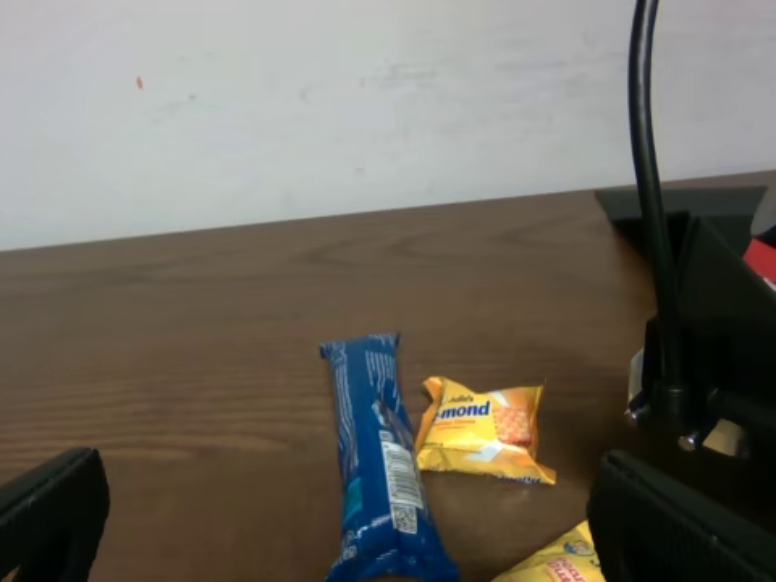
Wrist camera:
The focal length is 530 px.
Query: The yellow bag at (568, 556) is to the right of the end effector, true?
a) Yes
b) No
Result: a
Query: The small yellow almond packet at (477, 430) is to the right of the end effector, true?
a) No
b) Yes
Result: b
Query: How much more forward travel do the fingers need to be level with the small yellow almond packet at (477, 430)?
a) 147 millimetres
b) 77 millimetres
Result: a
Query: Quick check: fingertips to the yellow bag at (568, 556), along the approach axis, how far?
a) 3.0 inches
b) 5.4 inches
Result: a
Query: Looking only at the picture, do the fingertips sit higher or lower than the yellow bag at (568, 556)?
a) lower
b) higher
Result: b
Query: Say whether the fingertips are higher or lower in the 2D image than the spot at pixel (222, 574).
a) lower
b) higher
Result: b
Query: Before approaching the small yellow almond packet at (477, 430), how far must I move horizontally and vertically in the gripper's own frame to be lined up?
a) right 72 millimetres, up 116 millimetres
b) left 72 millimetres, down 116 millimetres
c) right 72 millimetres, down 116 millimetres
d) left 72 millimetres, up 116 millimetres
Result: c
